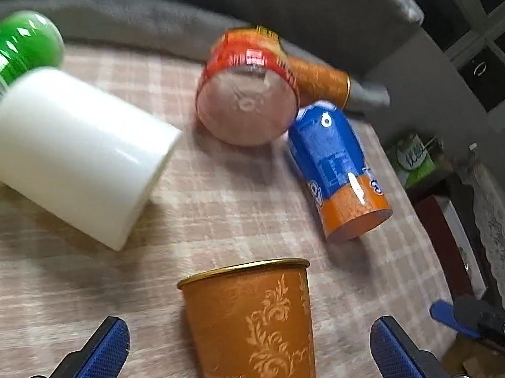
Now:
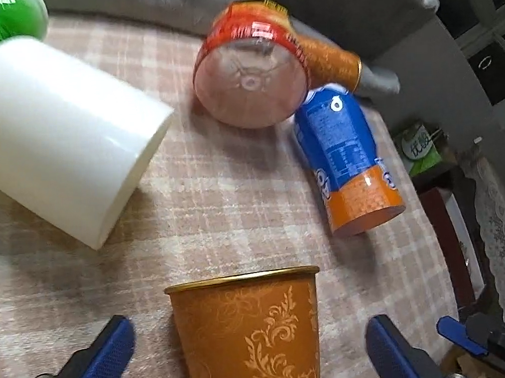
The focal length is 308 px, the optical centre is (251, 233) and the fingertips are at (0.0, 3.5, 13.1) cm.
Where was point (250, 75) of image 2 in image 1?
[246, 98]
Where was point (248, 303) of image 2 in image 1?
[247, 288]
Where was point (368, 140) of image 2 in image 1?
[356, 151]
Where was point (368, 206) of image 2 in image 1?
[357, 211]
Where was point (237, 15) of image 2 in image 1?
[233, 43]
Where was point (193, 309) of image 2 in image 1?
[201, 296]
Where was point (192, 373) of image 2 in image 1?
[202, 357]
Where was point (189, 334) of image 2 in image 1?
[197, 319]
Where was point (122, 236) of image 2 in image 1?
[138, 242]
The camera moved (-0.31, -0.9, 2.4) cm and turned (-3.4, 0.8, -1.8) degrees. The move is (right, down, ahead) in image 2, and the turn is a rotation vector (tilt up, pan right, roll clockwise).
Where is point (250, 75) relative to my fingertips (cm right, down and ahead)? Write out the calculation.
In image 1: (246, 98)
Lens distortion: too large to triangulate
Estimated depth ≈ 18.9 cm
Right of the camera ≈ 0.0 cm
Down from the camera ≈ -10.7 cm
Offset = (right, down, depth) − fingertips = (0.0, -10.7, 18.9) − (0.0, 3.5, 13.1) = (0.0, -14.2, 5.8) cm
Would closing now pinch that exact spot? no
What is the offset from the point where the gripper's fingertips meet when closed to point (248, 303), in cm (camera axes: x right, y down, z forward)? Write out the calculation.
In image 1: (247, 288)
Lens distortion: small
Corrected for the turn = (247, 288) rotated by (3.4, -0.8, 1.8) degrees = (241, 269)
Shift in y = 269 − 303 = -34 px
Pixels from centre = 269 − 233 = 36 px
Depth = (focal length × move down − pixels from centre × move ahead) / shift = (308 × (-0.9) − 36 × 2.4) / (-34) = (-277.2 − 86.4) / (-34) = -363.6 / (-34) = 10.7 cm
Right of the camera = (x − centre x) × depth / focal length = (248 − 251) × 10.7 / 308 = -0.1 cm
Down from the camera = (y − centre y) × depth / focal length = (303 − 233) × 10.7 / 308 = 2.4 cm
Offset = (right, down, depth) − fingertips = (-0.1, 2.4, 10.7) − (0.0, 3.5, 13.1) = (-0.1, -1.1, -2.4) cm
Would closing now pinch that exact spot? maybe
